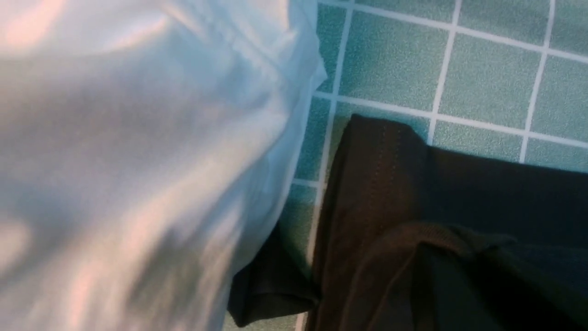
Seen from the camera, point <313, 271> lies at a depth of 0.180 meters.
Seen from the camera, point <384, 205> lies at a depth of 0.177 meters.
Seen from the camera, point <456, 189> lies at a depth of 0.188 meters.
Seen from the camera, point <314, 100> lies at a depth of 0.179 meters.
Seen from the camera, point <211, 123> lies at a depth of 0.111 meters.
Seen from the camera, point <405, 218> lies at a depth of 0.178 meters.
